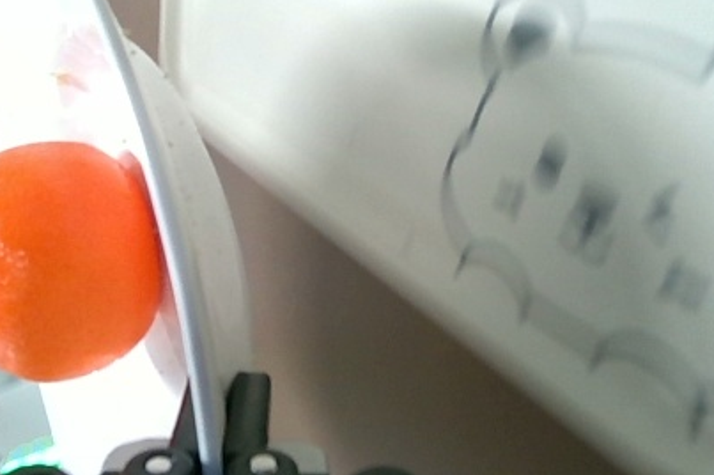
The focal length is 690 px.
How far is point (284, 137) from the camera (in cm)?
31.4
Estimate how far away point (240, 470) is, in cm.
11.7
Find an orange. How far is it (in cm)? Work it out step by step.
Position in the image: (54, 252)
Opposite edges: (29, 146), (80, 374)
Apparent span = √((80 − 29)² + (374 − 146)²) = 234 px
True span ≈ 6.7 cm
Distance from the camera = focal length × true span ÷ apparent span = 690 × 6.7 ÷ 234 = 19.8 cm
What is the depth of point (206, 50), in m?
0.383
